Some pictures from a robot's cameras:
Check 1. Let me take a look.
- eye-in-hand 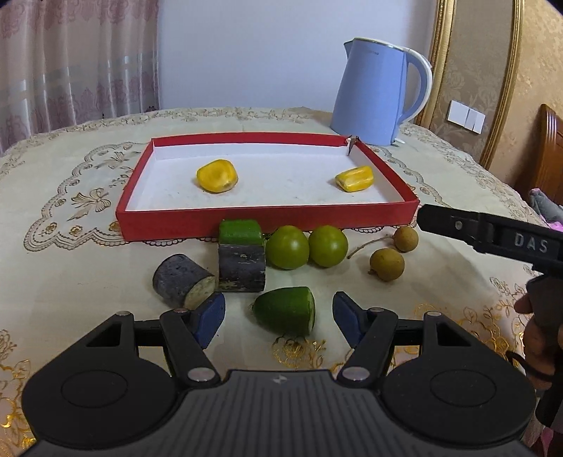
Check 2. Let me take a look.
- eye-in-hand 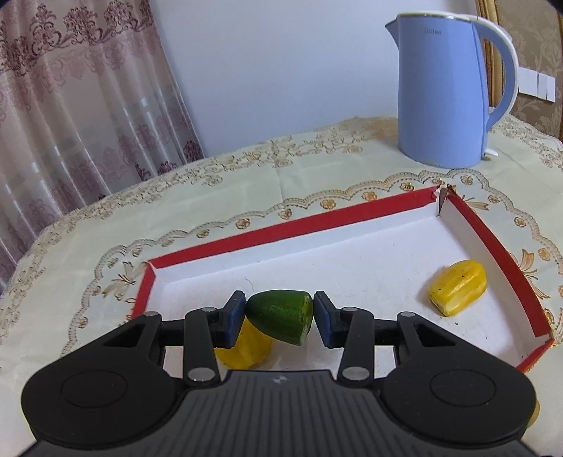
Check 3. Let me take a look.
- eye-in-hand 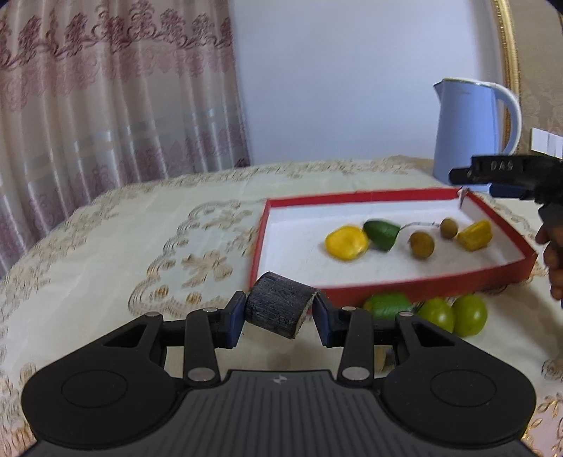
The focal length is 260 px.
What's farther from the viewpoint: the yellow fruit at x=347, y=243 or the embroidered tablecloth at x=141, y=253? The embroidered tablecloth
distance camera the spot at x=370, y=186 Around 47.7 cm
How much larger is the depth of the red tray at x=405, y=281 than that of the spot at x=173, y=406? Around 14.6 cm
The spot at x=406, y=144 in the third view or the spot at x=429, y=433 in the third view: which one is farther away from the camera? The spot at x=406, y=144 in the third view
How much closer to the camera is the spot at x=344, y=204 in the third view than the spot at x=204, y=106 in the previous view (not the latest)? 72.8 cm
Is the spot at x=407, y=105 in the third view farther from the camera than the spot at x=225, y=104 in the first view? No
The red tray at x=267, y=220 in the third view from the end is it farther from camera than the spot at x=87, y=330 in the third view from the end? Yes
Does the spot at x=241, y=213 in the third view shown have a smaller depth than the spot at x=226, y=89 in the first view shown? Yes
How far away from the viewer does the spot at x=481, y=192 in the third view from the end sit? Around 42.7 cm
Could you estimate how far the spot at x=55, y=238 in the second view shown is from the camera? Around 45.0 cm
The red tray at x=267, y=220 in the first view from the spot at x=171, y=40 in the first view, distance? Around 130.8 cm
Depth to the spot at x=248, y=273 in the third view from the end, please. Around 17.8 cm
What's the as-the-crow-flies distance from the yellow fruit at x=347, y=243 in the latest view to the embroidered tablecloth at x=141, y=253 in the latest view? Around 28.0 cm
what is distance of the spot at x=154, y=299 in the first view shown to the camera Around 17.7 cm
